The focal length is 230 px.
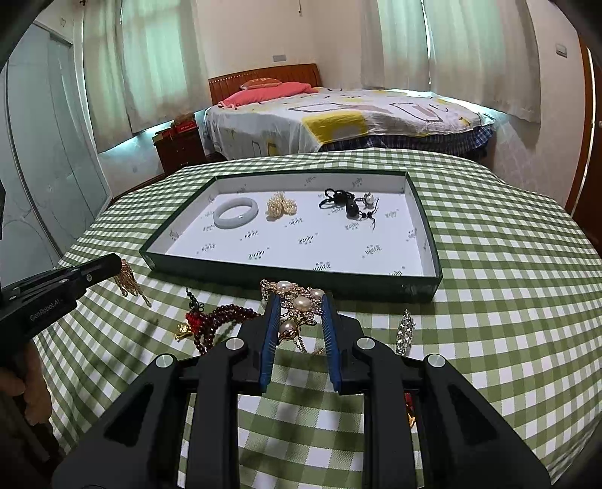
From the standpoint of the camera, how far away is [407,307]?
18.1 centimetres

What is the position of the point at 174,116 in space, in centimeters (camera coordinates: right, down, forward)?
(-129.0, -129.4, 185.9)

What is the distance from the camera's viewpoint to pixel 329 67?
216.4 cm

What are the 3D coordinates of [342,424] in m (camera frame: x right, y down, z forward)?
(0.028, 0.120, 0.116)

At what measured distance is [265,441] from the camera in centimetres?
11.1

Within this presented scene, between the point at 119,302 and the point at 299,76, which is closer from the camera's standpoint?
the point at 119,302

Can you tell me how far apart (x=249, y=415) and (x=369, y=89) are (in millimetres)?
2390

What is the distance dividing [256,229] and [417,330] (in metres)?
0.222

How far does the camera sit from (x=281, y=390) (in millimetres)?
142

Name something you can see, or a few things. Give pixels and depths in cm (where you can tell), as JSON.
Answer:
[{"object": "pearl brooch", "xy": [299, 303], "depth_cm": 12.0}, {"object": "checked tablecloth", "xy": [508, 263]}, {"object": "white bangle", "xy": [236, 213]}, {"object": "silver brooch", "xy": [405, 333], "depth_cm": 15.9}, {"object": "green tray", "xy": [420, 226], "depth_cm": 23.2}]

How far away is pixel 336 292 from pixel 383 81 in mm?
2120

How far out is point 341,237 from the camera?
0.866ft

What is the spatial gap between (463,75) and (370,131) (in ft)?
3.898

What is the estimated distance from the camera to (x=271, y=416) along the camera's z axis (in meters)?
0.126

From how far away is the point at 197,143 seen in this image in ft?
6.233

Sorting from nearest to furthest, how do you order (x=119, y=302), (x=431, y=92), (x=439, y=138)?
(x=119, y=302)
(x=439, y=138)
(x=431, y=92)

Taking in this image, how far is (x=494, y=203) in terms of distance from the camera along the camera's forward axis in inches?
11.31

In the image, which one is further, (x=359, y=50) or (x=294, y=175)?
(x=359, y=50)
